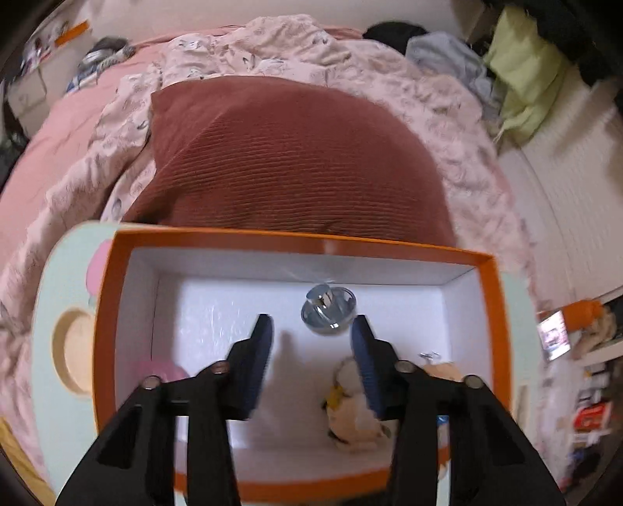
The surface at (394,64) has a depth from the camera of 574mm.
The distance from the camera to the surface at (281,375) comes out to 143mm.
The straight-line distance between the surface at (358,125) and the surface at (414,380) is 175mm.
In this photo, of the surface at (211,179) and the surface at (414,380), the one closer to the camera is the surface at (414,380).
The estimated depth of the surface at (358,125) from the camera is 164mm.
